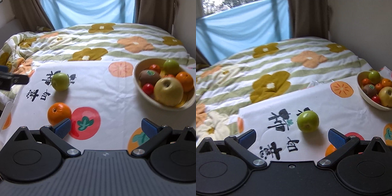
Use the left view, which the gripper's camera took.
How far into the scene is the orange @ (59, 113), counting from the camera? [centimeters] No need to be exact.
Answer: About 22 cm.
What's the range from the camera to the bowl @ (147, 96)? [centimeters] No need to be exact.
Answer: Close to 23 cm.
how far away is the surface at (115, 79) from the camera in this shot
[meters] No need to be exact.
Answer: I'd estimate 0.32 m.
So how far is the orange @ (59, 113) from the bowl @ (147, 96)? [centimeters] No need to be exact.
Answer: Just about 19 cm.
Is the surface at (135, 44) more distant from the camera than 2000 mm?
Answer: No.
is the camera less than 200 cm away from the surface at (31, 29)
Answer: Yes.
